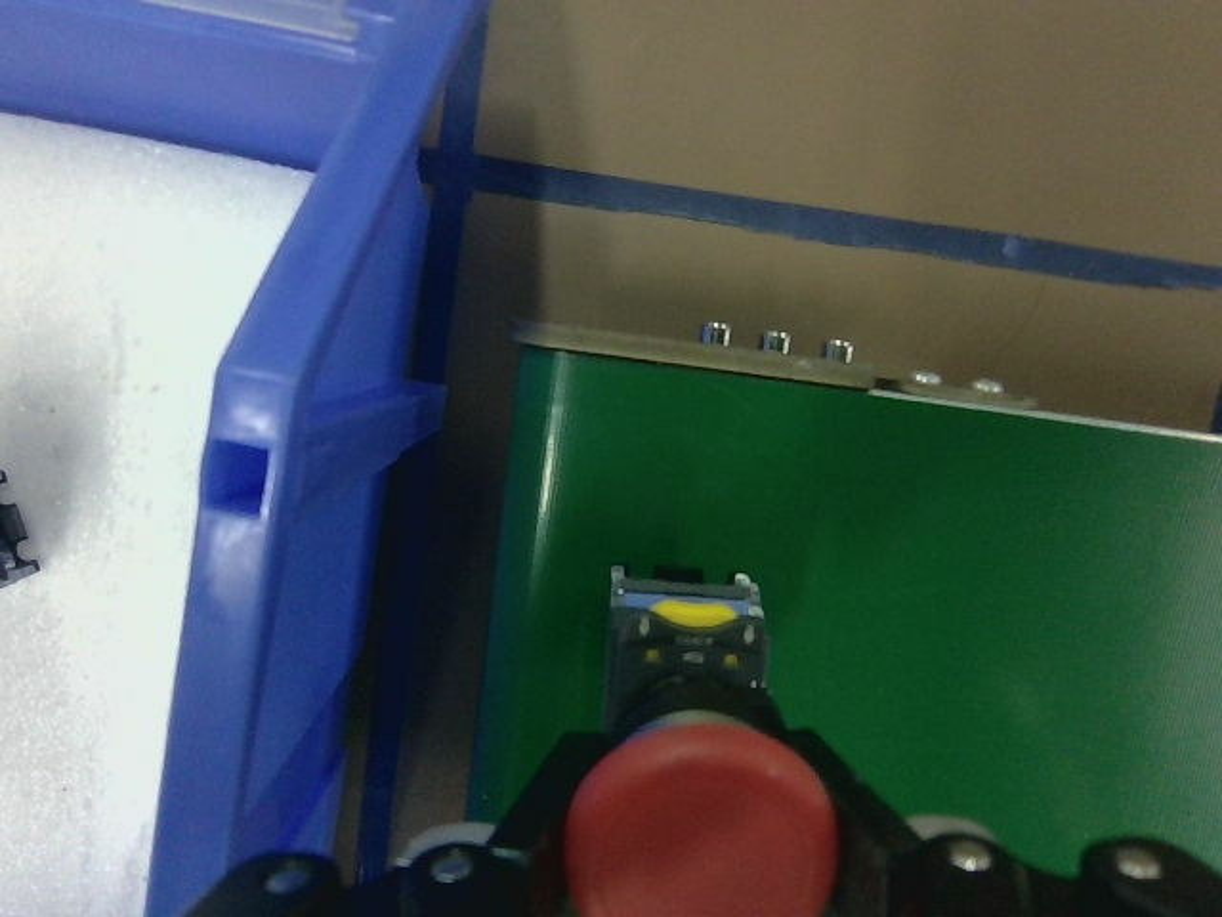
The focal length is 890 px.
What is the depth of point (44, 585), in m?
0.240
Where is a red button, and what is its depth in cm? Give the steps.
Pixel: (707, 820)
Endpoints: (568, 820), (835, 820)
Size in pixels = 835 - 568 = 267 px
Physical size ≈ 3.7 cm
Distance = focal length * physical size / size in pixels = 890 * 3.7 / 267 = 12.3 cm
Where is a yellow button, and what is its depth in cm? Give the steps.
Pixel: (697, 616)
Endpoints: (651, 611), (735, 618)
Size in pixels = sqrt((735 - 651)^2 + (618 - 611)^2) = 84 px
Physical size ≈ 1.6 cm
Distance = focal length * physical size / size in pixels = 890 * 1.6 / 84 = 17.0 cm
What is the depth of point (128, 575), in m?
0.240
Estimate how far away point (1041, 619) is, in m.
0.207
